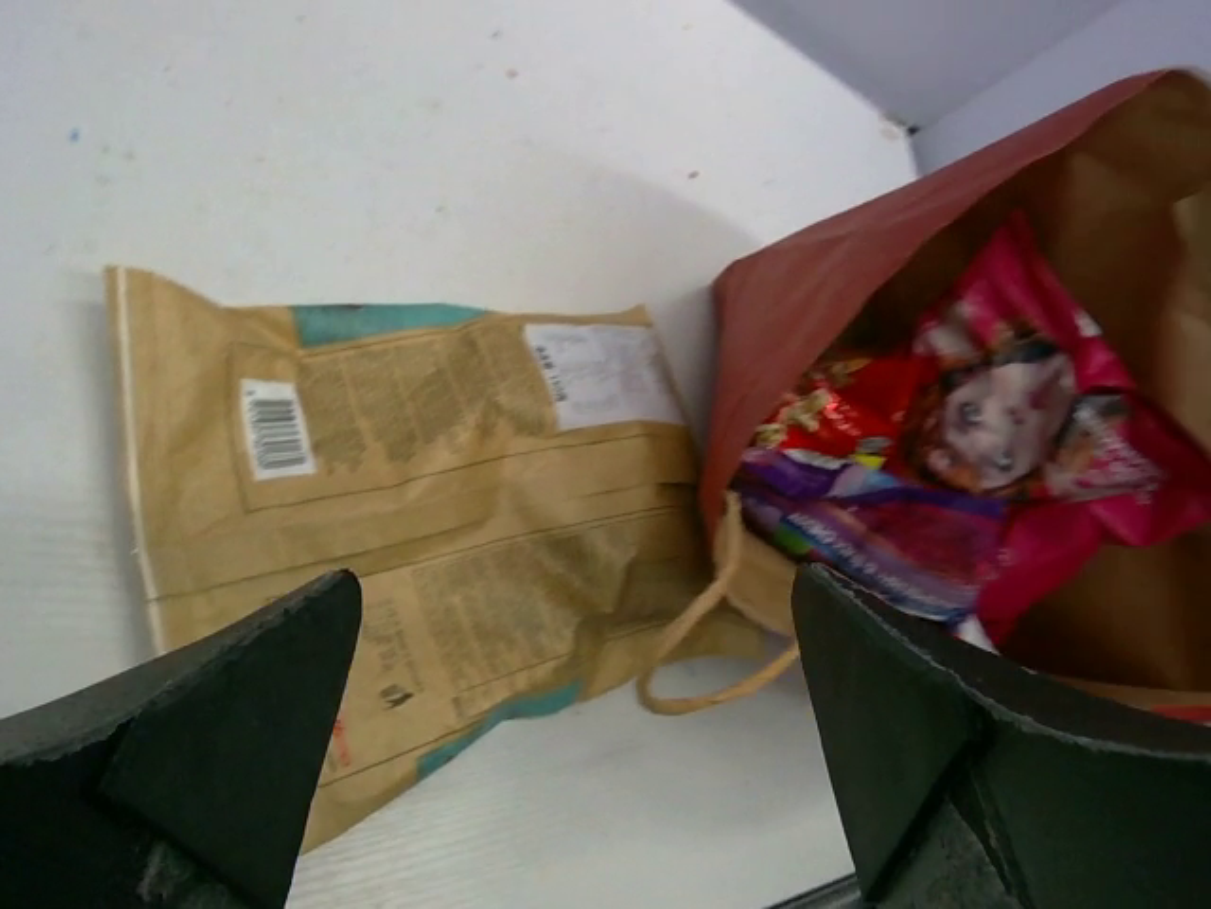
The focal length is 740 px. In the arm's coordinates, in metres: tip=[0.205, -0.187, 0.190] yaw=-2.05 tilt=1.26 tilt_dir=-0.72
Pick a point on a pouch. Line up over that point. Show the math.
Pouch: at (419, 514)
Spot straight below the gripper: (307, 649)
Error right in the image ≈ 0.031 m
Error up in the image ≈ 0.055 m
Image right, in the arm's axes = (cos(yaw), sin(yaw)) = (cos(-2.05), sin(-2.05)) = (-0.461, -0.887)
Image up, in the arm's axes = (-sin(yaw), cos(yaw)) = (0.887, -0.461)
Move = error right * image right + error up * image up = 0.031 * (-0.461, -0.887) + 0.055 * (0.887, -0.461) = (0.034, -0.053) m
Goal = tip + move = (0.205, -0.187) + (0.034, -0.053) = (0.239, -0.240) m
Distance to move = sqrt(0.034^2 + (-0.053)^2) = 0.063 m
Already lined up (within 0.02 m)? 0.063 >= 0.02, so no
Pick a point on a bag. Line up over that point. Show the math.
Bag: at (852, 285)
Spot straight below the gripper: (307, 649)
Error right in the image ≈ 0.184 m
Error up in the image ≈ 0.166 m
Image right, in the arm's axes = (cos(yaw), sin(yaw)) = (cos(-2.05), sin(-2.05)) = (-0.461, -0.887)
Image up, in the arm's axes = (-sin(yaw), cos(yaw)) = (0.887, -0.461)
Move = error right * image right + error up * image up = 0.184 * (-0.461, -0.887) + 0.166 * (0.887, -0.461) = (0.062, -0.240) m
Goal = tip + move = (0.205, -0.187) + (0.062, -0.240) = (0.267, -0.427) m
Distance to move = sqrt(0.062^2 + (-0.240)^2) = 0.248 m
Already lined up (within 0.02 m)? 0.248 >= 0.02, so no
